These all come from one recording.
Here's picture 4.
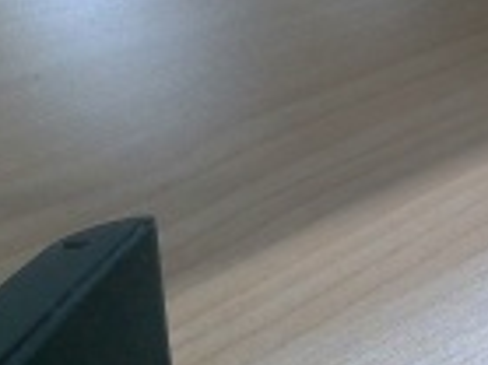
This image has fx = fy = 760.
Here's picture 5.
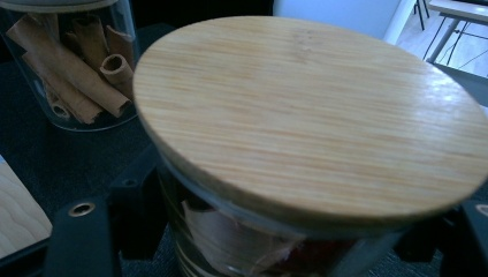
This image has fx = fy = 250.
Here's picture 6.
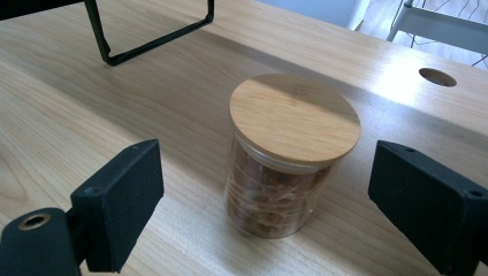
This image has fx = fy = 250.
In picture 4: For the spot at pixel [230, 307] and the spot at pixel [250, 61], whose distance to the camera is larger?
The spot at pixel [250, 61].
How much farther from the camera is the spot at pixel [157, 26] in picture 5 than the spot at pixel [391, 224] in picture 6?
11.2 cm.
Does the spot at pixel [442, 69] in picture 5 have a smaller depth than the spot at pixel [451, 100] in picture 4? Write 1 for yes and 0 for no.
0
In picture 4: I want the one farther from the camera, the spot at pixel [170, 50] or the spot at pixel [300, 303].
The spot at pixel [170, 50].
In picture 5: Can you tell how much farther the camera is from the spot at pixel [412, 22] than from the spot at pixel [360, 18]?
Around 195.1 cm.
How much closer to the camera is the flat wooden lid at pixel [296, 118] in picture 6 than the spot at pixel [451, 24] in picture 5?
113.4 cm.
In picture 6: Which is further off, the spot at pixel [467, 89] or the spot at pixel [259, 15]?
The spot at pixel [259, 15].
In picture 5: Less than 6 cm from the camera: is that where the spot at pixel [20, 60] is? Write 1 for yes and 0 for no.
0
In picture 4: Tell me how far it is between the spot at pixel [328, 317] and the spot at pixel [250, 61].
Around 10.2 cm.
